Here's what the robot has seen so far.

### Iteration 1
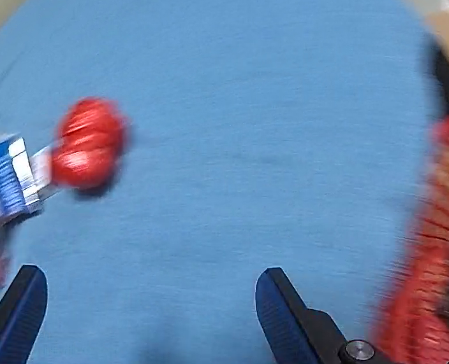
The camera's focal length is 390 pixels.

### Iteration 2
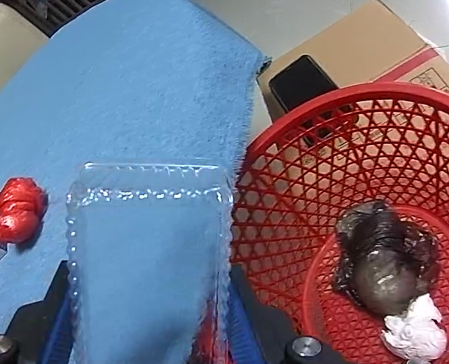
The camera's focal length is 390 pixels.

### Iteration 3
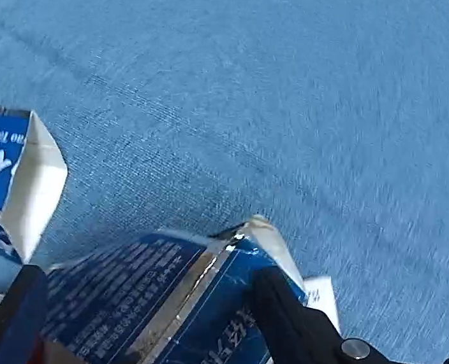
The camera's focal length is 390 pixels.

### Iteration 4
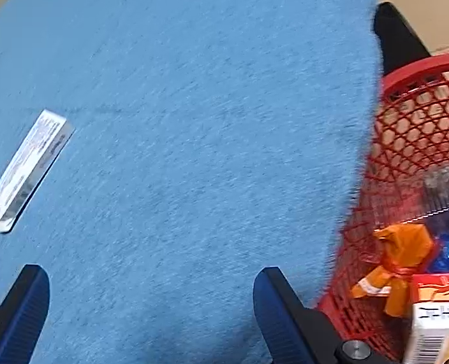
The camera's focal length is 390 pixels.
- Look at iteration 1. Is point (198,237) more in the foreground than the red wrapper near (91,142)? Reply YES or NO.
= YES.
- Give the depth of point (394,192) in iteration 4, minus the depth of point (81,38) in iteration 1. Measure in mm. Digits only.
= -134
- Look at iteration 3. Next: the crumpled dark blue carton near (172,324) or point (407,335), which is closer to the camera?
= crumpled dark blue carton near (172,324)
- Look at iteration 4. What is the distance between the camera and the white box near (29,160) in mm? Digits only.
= 317
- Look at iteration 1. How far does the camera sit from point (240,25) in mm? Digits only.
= 310
